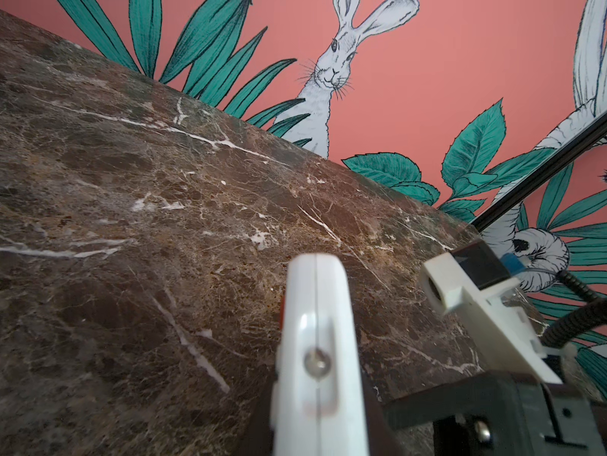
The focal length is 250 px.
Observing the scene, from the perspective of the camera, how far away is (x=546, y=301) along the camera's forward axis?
0.64 metres

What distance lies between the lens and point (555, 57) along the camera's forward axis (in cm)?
49.1

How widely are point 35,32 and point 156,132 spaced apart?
0.18 meters

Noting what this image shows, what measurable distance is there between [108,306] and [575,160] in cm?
99.6

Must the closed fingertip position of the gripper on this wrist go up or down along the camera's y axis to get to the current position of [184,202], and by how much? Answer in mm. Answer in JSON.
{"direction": "up", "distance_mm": 73}

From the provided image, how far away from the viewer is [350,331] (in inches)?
2.44

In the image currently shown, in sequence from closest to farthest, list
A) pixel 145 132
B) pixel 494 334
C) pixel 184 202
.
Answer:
1. pixel 494 334
2. pixel 184 202
3. pixel 145 132

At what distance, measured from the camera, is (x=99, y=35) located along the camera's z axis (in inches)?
14.43

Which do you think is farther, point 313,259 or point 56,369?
point 56,369

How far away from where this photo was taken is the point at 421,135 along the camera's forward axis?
1.866ft

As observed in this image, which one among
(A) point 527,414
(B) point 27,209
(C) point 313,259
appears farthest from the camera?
(B) point 27,209

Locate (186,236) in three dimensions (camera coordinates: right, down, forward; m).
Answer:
(-0.109, 0.008, 0.246)

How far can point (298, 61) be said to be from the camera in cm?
42.9

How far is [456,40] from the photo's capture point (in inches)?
17.49

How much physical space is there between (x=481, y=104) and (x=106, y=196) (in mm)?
683

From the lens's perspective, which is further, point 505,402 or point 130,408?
point 130,408

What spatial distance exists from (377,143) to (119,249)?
0.51 metres

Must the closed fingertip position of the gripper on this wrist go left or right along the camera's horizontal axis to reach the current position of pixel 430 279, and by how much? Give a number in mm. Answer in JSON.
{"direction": "right", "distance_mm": 83}

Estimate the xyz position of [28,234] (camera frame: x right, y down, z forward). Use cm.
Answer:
(-19.0, 0.4, 18.6)

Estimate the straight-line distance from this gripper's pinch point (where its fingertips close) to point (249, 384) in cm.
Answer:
12.4

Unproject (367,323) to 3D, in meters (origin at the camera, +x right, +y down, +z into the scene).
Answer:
(0.074, 0.101, 0.293)

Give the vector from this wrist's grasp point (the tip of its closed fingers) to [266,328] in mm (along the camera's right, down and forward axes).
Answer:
(-35, 34, 134)

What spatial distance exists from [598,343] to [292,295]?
0.85 metres

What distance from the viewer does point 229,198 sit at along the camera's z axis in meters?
0.31

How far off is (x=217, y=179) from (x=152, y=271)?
5.40 inches

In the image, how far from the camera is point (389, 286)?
35.6cm

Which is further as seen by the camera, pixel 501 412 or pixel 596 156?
pixel 596 156
